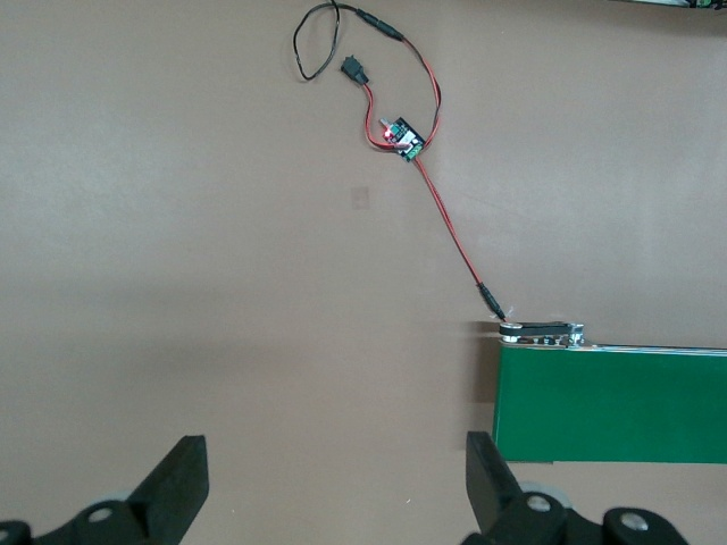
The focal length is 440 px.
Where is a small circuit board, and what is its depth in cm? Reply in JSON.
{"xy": [400, 133], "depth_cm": 56.9}
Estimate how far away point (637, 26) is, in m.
0.58
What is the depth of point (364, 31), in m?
0.56
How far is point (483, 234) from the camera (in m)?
0.60
